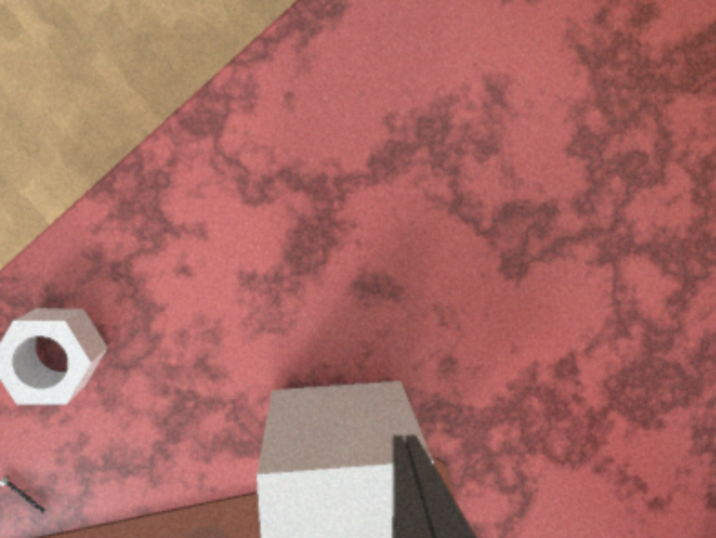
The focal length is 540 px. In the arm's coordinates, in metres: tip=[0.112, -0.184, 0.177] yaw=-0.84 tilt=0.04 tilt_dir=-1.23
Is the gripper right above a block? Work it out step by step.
Block: pixel (330, 495)
Spot straight below the gripper: (361, 314)
Error right in the picture ≈ -0.019 m
Error up in the picture ≈ -0.046 m
Picture right, in the arm's axes = (cos(yaw), sin(yaw)) = (cos(-0.84), sin(-0.84)) = (0.667, -0.745)
Picture up, in the arm's axes = (-sin(yaw), cos(yaw)) = (0.745, 0.667)
Move = error right × picture right + error up × picture up = -0.019 × (0.667, -0.745) + (-0.046) × (0.745, 0.667) = (-0.047, -0.017) m
Target = tip + move = (0.112, -0.184) + (-0.047, -0.017) = (0.065, -0.201) m
Distance to move = √((-0.047)² + (-0.017)²) = 0.050 m
Lined up (within 0.02 m)? 0.050 ≥ 0.02, so no
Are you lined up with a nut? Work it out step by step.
Nut: pixel (28, 365)
Spot straight below the gripper: (361, 314)
Error right in the picture ≈ -0.158 m
Error up in the picture ≈ -0.016 m
Picture right, in the arm's axes = (cos(yaw), sin(yaw)) = (cos(-0.84), sin(-0.84)) = (0.667, -0.745)
Picture up, in the arm's axes = (-sin(yaw), cos(yaw)) = (0.745, 0.667)
Move = error right × picture right + error up × picture up = -0.158 × (0.667, -0.745) + (-0.016) × (0.745, 0.667) = (-0.117, 0.107) m
Target = tip + move = (0.112, -0.184) + (-0.117, 0.107) = (-0.005, -0.077) m
Distance to move = √((-0.117)² + 0.107²) = 0.159 m
Lined up (within 0.02 m)? 0.159 ≥ 0.02, so no
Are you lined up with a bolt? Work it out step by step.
Bolt: pixel (20, 493)
Spot straight below the gripper: (361, 314)
Error right in the picture ≈ -0.171 m
Error up in the picture ≈ -0.083 m
Picture right, in the arm's axes = (cos(yaw), sin(yaw)) = (cos(-0.84), sin(-0.84)) = (0.667, -0.745)
Picture up, in the arm's axes = (-sin(yaw), cos(yaw)) = (0.745, 0.667)
Move = error right × picture right + error up × picture up = -0.171 × (0.667, -0.745) + (-0.083) × (0.745, 0.667) = (-0.176, 0.072) m
Target = tip + move = (0.112, -0.184) + (-0.176, 0.072) = (-0.064, -0.112) m
Distance to move = √((-0.176)² + 0.072²) = 0.190 m
Lined up (within 0.02 m)? 0.190 ≥ 0.02, so no
